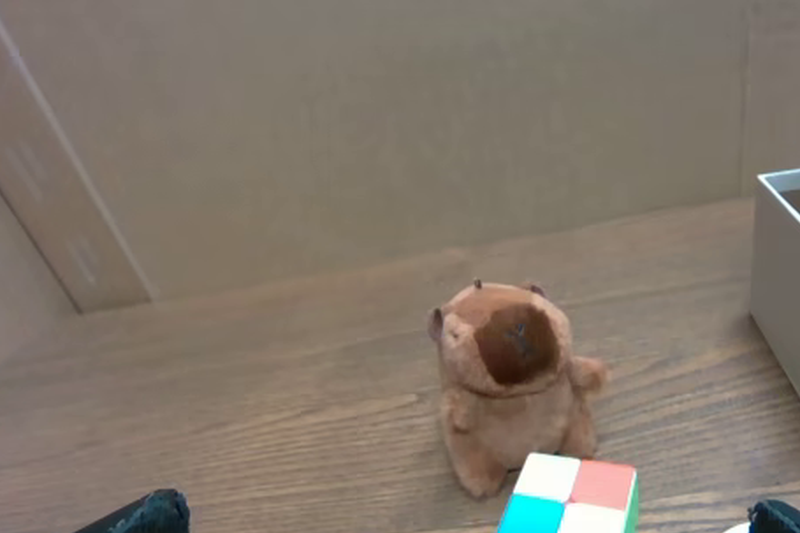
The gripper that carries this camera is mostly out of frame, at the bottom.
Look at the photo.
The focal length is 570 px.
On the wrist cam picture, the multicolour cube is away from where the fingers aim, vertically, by 0.103 m down.
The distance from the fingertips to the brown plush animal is 0.186 m.
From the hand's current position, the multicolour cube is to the right.
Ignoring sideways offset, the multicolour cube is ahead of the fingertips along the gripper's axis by 0.100 m.
